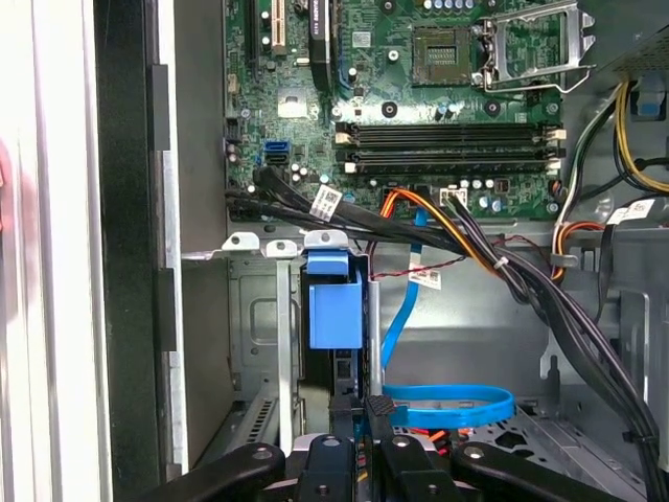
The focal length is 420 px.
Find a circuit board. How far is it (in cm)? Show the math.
Pixel: (408, 56)
Edges: (226, 109), (560, 109)
Size in pixels = 560 - 226 = 334 px
True size ≈ 24.2 cm
Distance = focal length · true size / size in pixels = 420 · 24.2 / 334 = 30.4 cm
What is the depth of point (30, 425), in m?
0.335
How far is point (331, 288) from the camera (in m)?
0.165
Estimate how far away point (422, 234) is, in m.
0.250
